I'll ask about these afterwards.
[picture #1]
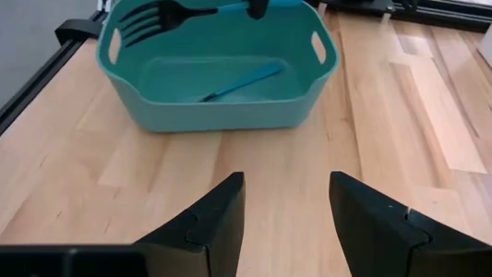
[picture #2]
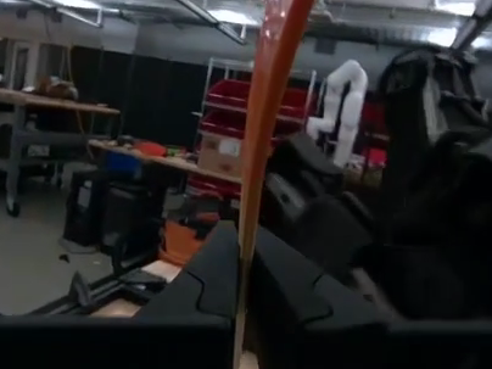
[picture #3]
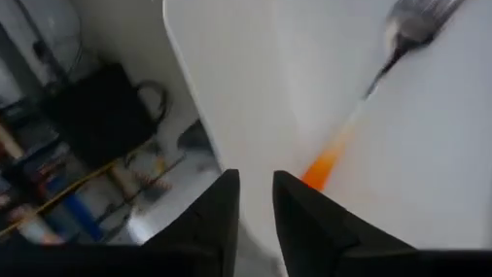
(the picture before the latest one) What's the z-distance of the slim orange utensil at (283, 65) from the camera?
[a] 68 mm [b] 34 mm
a
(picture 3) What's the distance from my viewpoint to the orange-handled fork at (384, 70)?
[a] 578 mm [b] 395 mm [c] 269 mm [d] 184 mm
d
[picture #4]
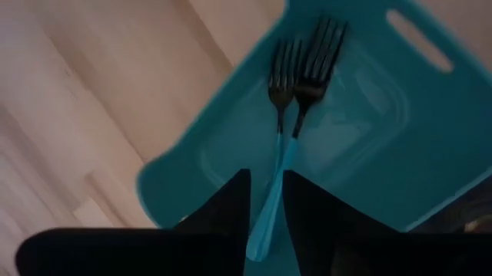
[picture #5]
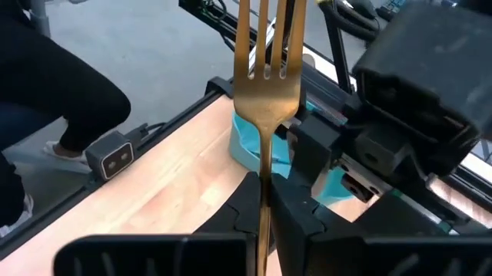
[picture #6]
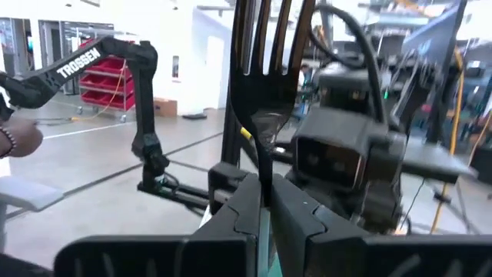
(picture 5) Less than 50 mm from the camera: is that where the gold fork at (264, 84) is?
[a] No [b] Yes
a
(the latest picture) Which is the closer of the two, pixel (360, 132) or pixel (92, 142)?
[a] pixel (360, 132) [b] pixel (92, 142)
a
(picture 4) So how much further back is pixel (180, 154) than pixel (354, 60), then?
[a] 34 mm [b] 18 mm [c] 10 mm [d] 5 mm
a
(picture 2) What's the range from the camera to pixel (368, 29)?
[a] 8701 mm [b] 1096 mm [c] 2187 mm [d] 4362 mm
d
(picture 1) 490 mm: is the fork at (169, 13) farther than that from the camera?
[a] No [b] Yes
a
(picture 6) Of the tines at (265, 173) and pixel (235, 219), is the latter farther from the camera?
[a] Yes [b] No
b
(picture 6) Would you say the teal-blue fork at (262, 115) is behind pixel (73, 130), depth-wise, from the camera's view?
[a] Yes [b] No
b
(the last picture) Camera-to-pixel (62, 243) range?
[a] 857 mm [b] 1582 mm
b
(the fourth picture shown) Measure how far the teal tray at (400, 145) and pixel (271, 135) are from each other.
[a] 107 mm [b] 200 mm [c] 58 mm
a
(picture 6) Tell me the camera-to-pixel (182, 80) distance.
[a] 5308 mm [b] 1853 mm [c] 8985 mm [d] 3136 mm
a
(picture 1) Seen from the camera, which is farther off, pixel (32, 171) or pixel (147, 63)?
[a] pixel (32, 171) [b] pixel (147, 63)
b
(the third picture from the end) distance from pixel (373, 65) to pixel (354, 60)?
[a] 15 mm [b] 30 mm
a
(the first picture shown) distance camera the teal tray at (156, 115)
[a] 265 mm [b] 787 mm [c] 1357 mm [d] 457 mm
a
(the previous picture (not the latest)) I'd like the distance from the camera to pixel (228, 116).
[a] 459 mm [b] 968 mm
a
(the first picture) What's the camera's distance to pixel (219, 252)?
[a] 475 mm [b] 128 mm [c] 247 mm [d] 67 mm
d
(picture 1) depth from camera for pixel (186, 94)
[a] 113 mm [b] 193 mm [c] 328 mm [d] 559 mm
c
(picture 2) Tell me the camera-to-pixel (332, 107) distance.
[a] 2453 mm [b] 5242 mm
a
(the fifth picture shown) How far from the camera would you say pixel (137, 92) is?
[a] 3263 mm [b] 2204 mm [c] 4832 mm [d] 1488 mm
d
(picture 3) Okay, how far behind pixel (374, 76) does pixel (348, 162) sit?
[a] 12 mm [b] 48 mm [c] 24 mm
b
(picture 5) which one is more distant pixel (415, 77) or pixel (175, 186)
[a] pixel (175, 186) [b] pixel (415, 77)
a
